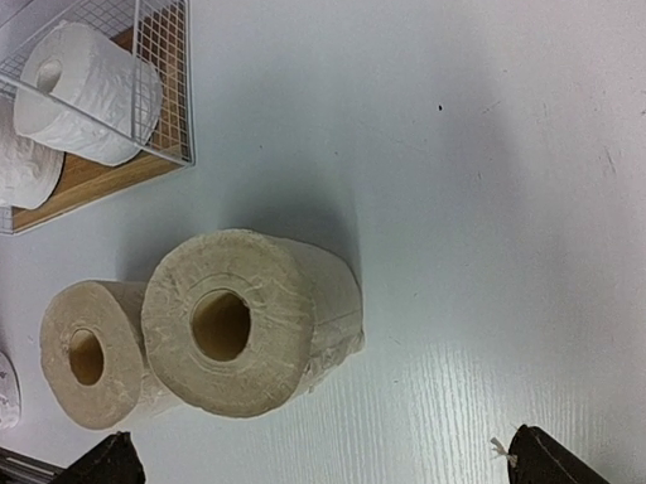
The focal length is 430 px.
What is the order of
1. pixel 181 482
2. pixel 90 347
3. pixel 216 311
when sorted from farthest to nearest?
pixel 181 482 → pixel 90 347 → pixel 216 311

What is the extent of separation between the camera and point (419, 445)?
0.959 feet

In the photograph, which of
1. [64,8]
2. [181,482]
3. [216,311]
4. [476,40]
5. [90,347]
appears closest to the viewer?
[216,311]

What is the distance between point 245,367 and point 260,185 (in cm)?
17.1

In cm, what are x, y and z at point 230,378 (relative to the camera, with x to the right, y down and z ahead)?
(-5.1, 7.5, 22.7)

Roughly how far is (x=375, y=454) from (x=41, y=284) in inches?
16.33

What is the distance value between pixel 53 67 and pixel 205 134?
156 millimetres

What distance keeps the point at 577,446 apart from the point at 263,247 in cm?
26.2

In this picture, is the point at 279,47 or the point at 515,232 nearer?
the point at 515,232

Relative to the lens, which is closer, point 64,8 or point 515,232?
point 515,232

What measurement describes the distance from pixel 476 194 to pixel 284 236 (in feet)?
0.491

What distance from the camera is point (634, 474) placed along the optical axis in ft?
0.770

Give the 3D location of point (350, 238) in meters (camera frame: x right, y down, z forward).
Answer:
(0.020, -0.002, 0.324)

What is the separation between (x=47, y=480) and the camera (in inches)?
16.24

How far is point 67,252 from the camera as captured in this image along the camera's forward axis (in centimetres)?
42.5

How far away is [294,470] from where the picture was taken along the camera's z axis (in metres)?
0.321

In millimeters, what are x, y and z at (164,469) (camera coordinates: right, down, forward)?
(-154, 221, 363)

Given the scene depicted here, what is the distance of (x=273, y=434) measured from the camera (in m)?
0.330

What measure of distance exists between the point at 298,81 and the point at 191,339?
0.229 m

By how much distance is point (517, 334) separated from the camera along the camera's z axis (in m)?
0.278

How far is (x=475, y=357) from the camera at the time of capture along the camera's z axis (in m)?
0.287

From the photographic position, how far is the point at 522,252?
282 mm
